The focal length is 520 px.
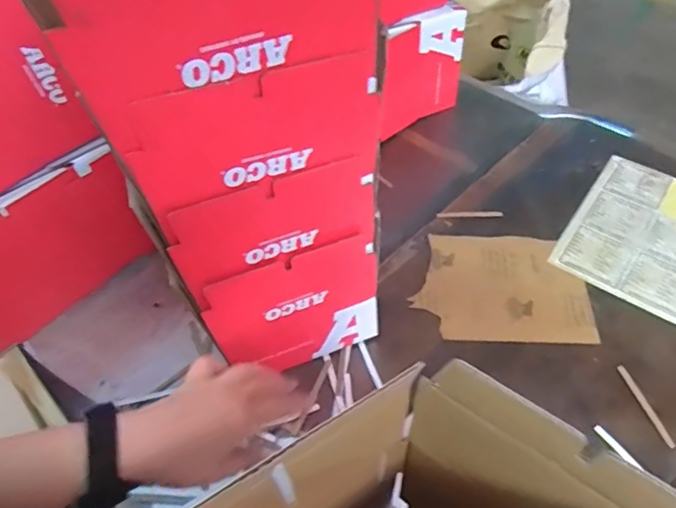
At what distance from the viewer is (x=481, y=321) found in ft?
2.110

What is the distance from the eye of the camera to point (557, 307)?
2.144 feet

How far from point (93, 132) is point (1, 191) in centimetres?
11.5

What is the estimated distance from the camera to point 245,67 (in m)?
0.311

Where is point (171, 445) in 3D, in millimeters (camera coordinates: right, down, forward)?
(-124, 143, 397)

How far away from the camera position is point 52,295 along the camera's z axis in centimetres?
68.5

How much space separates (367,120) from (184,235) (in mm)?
165

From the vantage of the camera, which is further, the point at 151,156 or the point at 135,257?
the point at 135,257

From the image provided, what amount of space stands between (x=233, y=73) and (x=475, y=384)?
0.732ft

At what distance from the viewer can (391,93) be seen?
839mm

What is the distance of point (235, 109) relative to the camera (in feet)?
1.090

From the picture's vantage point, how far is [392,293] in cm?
68.7

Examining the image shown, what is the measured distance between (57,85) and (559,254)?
642 mm

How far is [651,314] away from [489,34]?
1.064 metres

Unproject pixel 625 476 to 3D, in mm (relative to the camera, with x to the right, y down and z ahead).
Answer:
(130, 100, 232)

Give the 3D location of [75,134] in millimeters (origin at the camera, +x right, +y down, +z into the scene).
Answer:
(-300, -137, 604)

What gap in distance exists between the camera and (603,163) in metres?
0.792

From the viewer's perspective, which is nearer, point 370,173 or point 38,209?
point 370,173

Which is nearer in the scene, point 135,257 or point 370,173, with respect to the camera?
point 370,173

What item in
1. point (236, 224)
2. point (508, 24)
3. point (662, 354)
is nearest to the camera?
point (236, 224)

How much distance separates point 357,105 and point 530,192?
49.1 cm

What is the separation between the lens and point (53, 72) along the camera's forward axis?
1.808ft

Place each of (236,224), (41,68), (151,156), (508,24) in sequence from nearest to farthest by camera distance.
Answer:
(151,156)
(236,224)
(41,68)
(508,24)
